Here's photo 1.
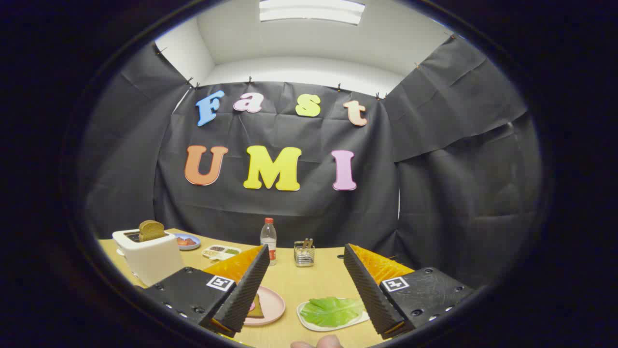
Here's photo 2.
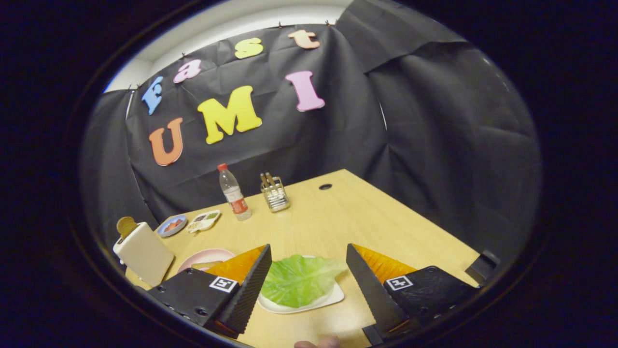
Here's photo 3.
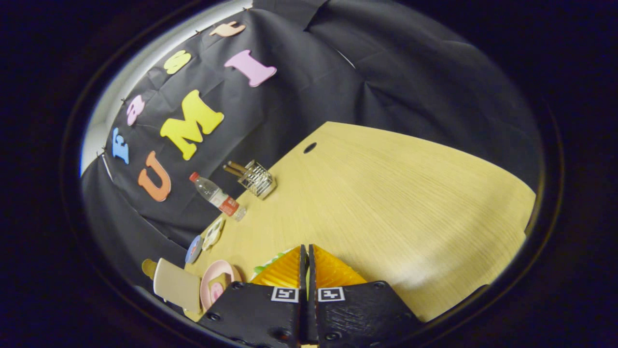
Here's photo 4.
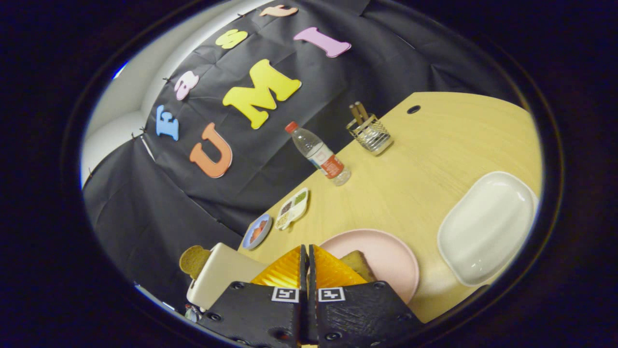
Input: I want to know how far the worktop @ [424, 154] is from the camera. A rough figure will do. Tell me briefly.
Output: Looks like 28 cm.
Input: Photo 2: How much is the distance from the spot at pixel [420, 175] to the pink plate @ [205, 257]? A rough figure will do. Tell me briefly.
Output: Just about 99 cm.
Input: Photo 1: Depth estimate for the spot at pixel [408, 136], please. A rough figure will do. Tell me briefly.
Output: 95 cm.
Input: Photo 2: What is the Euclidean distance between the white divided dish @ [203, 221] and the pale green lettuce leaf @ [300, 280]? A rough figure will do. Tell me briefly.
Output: Around 55 cm, point to point.
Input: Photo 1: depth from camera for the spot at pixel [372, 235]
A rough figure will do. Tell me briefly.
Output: About 96 cm from the camera.
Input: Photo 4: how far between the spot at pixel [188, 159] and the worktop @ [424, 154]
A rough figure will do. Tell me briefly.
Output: My estimate is 123 cm.
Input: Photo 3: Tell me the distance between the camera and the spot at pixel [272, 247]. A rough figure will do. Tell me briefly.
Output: The camera is 27 cm from the spot at pixel [272, 247].
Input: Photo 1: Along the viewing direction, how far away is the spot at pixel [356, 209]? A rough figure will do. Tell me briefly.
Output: Its depth is about 101 cm.
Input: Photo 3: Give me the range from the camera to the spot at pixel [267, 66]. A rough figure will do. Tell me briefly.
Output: Roughly 59 cm.
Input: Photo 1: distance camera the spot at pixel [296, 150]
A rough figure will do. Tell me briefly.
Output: It's about 104 cm away.
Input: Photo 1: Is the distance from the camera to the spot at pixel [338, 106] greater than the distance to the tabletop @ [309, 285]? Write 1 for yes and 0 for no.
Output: 1
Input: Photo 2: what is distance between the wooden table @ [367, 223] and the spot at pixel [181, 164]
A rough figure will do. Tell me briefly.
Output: 106 cm or so.
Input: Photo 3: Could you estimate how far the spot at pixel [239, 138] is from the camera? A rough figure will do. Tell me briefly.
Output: Roughly 73 cm.
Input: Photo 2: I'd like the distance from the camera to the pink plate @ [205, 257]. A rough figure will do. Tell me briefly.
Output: Around 27 cm.
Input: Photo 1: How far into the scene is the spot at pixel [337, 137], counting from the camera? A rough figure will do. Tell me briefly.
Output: It's about 111 cm away.
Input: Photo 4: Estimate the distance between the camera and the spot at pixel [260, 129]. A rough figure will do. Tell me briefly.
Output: It's 75 cm away.
